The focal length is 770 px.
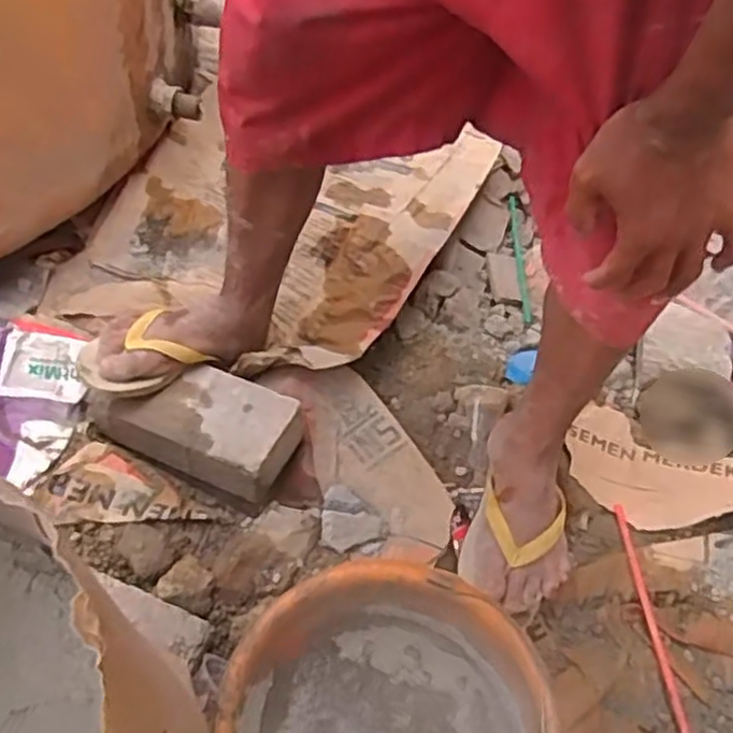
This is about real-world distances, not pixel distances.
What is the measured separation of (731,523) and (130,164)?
0.844m

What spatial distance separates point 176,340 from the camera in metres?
0.831

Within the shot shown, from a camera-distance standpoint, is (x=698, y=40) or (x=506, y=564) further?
(x=506, y=564)

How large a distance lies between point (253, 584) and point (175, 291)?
0.388 metres

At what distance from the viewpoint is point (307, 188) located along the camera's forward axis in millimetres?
745

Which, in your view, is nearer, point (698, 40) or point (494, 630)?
point (698, 40)

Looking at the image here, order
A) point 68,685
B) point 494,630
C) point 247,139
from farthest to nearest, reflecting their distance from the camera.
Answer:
point 247,139 > point 494,630 > point 68,685

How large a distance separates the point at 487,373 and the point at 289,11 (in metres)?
0.550

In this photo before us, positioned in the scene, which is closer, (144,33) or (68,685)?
(68,685)

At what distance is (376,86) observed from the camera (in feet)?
1.996

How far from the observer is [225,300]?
864 millimetres

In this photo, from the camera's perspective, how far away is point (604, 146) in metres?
0.491

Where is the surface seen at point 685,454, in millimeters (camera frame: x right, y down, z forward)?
(374, 103, 899)

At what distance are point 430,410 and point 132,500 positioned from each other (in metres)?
0.363

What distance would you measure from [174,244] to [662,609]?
731 millimetres

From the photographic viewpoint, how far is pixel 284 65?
582mm

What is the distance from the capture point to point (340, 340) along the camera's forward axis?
93.8 centimetres

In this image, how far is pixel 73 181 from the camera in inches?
34.95

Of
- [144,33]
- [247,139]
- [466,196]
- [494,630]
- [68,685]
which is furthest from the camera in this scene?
[466,196]

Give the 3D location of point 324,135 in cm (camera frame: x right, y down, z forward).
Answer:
(-3.7, -20.0, 66.4)

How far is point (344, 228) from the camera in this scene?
1.002m

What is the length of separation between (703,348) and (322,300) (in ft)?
1.617

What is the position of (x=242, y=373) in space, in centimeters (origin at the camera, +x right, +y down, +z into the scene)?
(-14.7, 0.8, 90.5)
